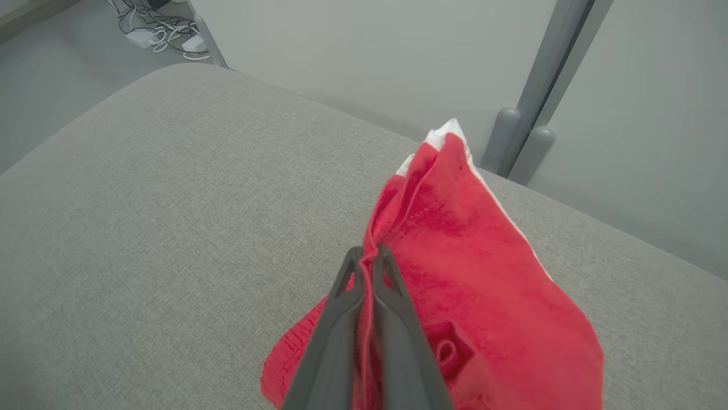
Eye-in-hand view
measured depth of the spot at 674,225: 44.7 cm
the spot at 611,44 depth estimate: 33.8 cm
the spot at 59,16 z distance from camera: 185.3 cm
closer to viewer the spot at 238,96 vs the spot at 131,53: the spot at 238,96
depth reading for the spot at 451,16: 44.5 cm
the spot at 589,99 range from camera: 39.9 cm
